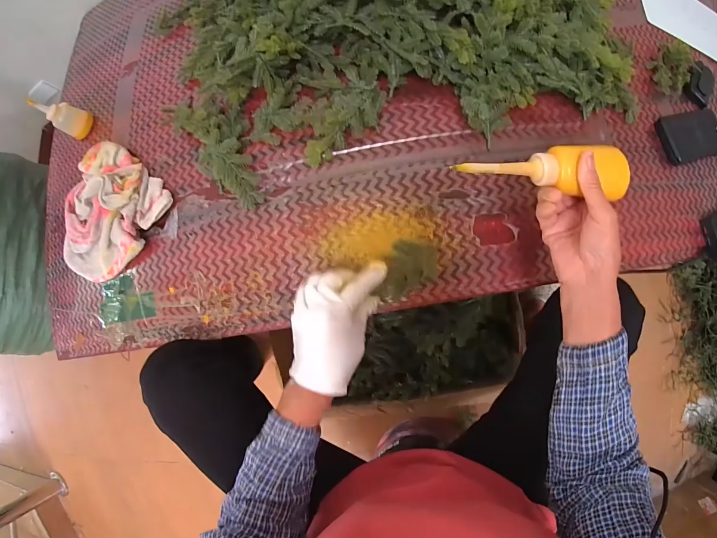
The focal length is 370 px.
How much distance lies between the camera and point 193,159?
1.619 ft

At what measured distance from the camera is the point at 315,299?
0.366m

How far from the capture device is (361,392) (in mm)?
630

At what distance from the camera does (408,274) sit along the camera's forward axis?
430mm

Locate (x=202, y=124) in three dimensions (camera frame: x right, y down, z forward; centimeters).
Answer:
(-22.2, -20.9, 46.2)

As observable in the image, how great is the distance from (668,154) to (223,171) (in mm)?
648

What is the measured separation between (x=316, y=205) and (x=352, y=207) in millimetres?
46

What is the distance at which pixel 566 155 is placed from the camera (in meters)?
0.281

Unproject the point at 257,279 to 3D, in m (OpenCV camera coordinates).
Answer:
(-0.132, 0.012, 0.467)

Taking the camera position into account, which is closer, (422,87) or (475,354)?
(422,87)

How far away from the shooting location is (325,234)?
455mm

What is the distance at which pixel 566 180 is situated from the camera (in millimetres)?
284

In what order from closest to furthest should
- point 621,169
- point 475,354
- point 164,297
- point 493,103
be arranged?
point 621,169, point 493,103, point 164,297, point 475,354

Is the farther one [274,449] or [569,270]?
[274,449]

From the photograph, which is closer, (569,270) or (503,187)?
(569,270)

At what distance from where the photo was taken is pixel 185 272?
1.596ft

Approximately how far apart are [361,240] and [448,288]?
0.120 meters

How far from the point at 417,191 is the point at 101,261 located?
49.8cm

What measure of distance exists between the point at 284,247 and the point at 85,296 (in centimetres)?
41.6

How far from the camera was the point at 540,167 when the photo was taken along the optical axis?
283 mm

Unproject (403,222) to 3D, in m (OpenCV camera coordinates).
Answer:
(0.054, -0.056, 0.442)

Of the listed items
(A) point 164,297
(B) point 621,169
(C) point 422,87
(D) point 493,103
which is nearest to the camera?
(B) point 621,169

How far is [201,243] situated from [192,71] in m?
0.285
